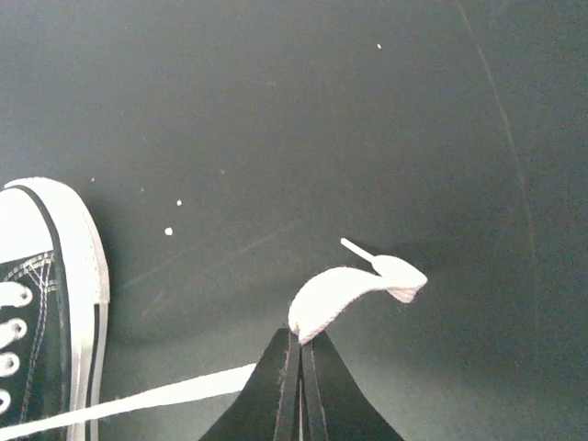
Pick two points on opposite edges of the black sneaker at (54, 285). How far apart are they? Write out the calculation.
Physical span ≈ 12.8 cm
Endpoints: (54, 181), (54, 414)
Span in the image = 414 − 181 = 233 px
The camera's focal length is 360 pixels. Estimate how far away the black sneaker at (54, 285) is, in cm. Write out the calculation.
Depth = focal length × physical span ÷ span in the image = 360 × 12.8 ÷ 233 = 19.8 cm
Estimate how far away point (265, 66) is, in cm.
20.4
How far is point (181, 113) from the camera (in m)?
0.222
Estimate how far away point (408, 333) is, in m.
0.146
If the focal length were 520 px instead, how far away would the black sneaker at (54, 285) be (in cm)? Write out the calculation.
Depth = focal length × physical span ÷ span in the image = 520 × 12.8 ÷ 233 = 28.6 cm
